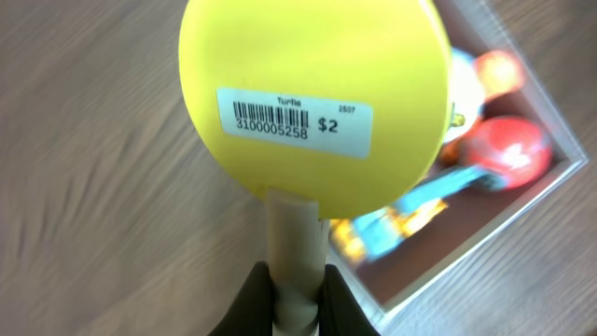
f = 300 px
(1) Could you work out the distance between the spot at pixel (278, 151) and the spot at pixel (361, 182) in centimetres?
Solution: Roughly 2.0 cm in a straight line.
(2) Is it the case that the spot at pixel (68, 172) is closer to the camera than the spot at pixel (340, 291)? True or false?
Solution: false
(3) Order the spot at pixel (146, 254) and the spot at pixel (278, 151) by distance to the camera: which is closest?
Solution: The spot at pixel (278, 151), it seems.
